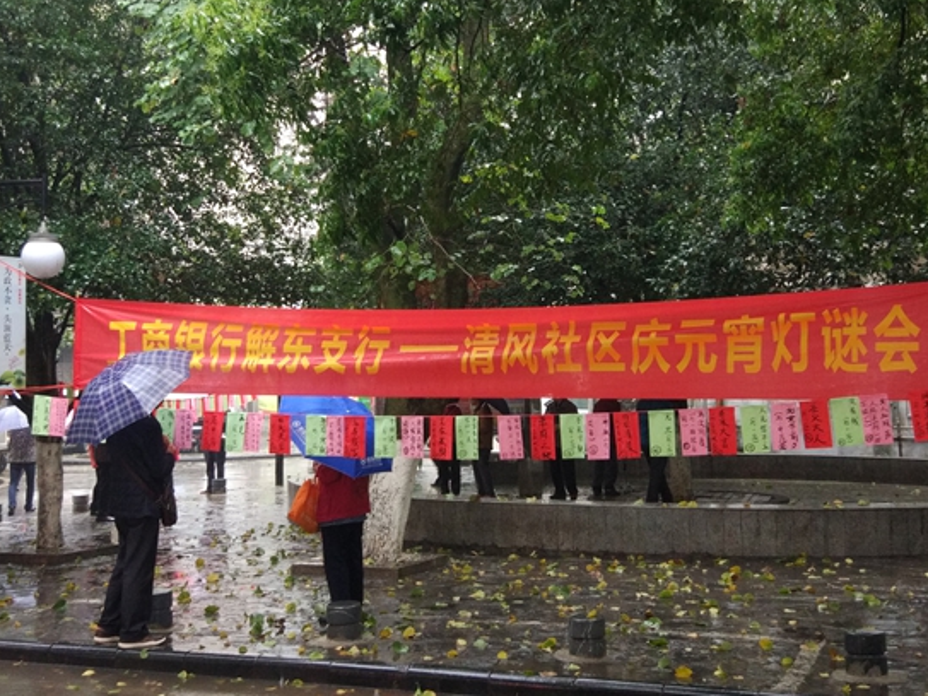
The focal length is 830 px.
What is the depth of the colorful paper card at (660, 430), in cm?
485.0
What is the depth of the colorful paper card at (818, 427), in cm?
446.4
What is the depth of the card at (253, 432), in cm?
543.5
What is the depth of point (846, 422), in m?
4.417
